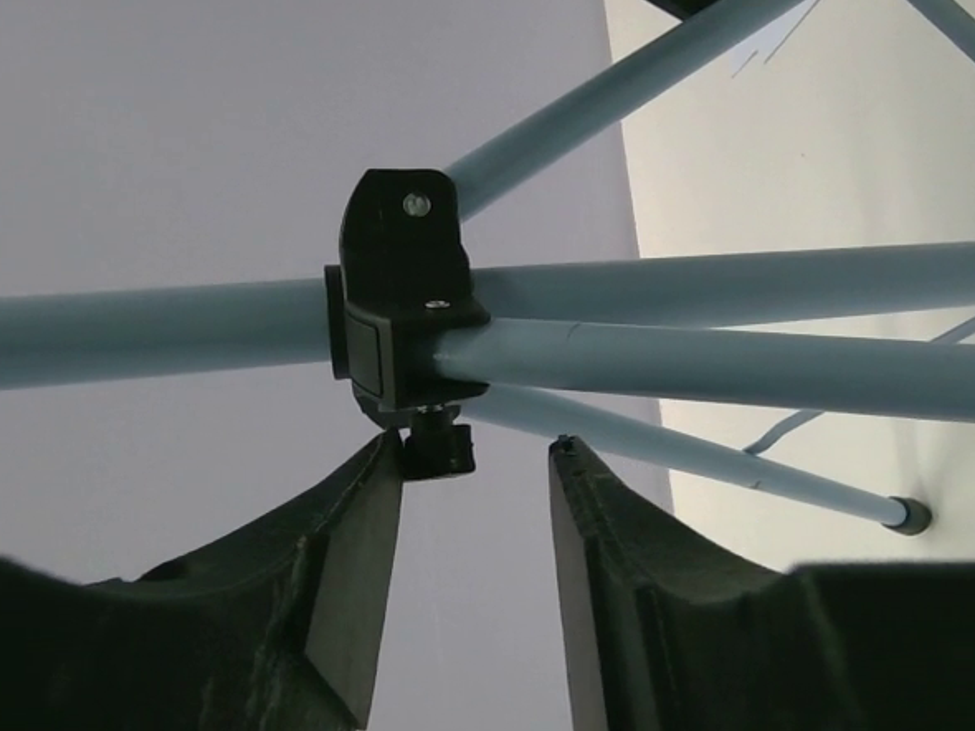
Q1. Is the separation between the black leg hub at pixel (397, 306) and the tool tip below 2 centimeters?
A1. No.

